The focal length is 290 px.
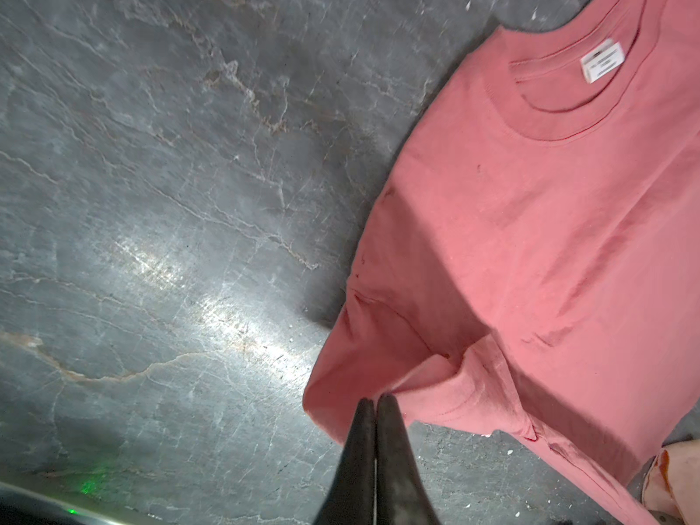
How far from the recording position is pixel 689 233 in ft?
0.94

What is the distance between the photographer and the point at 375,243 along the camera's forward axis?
199mm

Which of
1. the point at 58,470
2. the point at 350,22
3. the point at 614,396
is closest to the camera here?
the point at 350,22

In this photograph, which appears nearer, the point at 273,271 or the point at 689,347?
the point at 273,271

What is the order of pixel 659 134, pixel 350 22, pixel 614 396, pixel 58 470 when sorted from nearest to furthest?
pixel 350 22, pixel 58 470, pixel 659 134, pixel 614 396

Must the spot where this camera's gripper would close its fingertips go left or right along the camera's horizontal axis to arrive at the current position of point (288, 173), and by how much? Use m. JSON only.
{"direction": "left", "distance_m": 0.043}

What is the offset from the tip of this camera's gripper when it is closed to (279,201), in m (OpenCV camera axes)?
(-0.049, -0.081, 0.082)

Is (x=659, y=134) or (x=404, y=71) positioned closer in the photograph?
(x=404, y=71)

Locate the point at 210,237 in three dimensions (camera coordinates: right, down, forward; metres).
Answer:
(-0.078, -0.014, 0.174)

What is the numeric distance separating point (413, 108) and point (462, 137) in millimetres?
39

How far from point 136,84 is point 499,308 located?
273mm

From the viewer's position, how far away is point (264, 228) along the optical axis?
18.0 cm

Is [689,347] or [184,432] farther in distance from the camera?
[689,347]

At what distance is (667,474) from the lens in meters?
0.43

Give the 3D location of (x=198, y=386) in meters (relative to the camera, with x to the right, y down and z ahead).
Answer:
(-0.094, 0.073, 0.199)

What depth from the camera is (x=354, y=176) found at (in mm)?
184

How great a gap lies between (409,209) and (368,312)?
0.07 meters

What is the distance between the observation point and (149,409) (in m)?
0.20

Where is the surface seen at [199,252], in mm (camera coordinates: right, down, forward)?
(-84, -6, 175)

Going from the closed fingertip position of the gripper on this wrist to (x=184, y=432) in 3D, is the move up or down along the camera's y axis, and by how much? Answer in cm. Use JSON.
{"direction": "down", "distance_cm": 5.6}

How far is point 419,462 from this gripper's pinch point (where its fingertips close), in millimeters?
230

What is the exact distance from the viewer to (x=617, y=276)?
0.27 meters

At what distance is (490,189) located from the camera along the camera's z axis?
206mm

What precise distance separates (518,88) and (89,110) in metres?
0.24

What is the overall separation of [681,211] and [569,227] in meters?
0.16

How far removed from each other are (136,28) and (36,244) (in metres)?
0.11

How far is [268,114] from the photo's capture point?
0.16 m
